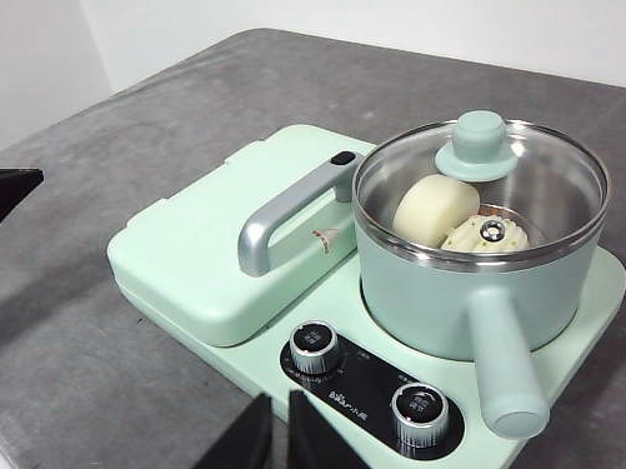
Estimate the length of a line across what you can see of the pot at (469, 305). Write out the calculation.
Actual size ≈ 14.6 cm
Opposite edges: (356, 234), (578, 297)
Size in the image = √((578 − 356)² + (297 − 234)²) = 231 px
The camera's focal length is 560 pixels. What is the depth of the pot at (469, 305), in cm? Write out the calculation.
Depth = focal length × actual size / size in the image = 560 × 14.6 / 231 = 35.4 cm
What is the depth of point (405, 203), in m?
0.40
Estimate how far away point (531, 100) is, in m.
0.71
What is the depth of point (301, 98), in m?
0.82
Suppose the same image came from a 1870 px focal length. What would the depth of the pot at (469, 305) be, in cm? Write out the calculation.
Depth = focal length × actual size / size in the image = 1870 × 14.6 / 231 = 118.2 cm
